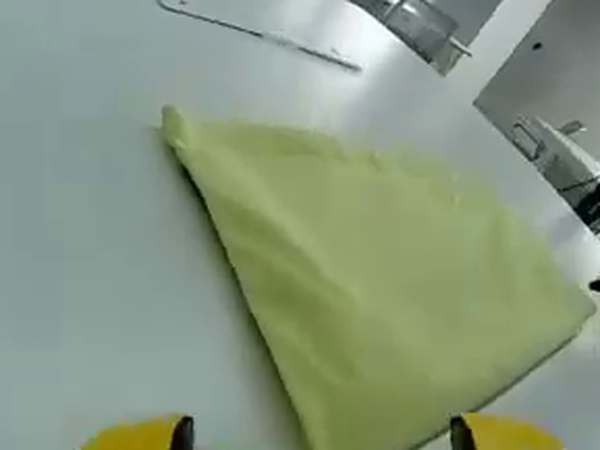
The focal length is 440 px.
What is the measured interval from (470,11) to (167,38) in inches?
171.80

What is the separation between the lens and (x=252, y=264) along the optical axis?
20.1 cm

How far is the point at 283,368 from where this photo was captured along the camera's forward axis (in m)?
0.166

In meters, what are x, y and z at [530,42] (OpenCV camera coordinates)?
(2.738, -2.220, 4.410)

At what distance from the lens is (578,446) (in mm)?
219

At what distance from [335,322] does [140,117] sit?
0.164 meters

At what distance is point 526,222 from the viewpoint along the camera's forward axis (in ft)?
1.575

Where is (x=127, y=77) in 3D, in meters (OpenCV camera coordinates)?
(-0.118, -0.101, 0.271)

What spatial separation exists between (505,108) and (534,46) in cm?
88.1

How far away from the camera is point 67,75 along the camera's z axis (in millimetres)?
240

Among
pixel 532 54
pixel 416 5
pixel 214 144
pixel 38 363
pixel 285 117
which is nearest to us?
pixel 38 363

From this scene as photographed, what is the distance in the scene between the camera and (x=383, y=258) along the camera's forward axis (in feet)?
0.863

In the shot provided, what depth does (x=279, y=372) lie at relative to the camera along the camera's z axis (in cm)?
16.7

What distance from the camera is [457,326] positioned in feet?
0.819

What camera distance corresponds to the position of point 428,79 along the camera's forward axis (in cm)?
82.7

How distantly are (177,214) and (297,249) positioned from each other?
6.4 cm

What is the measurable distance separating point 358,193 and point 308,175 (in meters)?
0.040

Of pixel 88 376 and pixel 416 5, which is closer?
pixel 88 376

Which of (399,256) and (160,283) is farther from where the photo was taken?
(399,256)

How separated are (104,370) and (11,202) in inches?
3.36

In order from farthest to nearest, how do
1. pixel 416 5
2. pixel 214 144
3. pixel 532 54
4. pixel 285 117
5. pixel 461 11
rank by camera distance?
pixel 532 54, pixel 461 11, pixel 416 5, pixel 285 117, pixel 214 144

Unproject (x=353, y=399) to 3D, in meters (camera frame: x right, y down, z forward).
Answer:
(0.022, 0.073, 0.174)
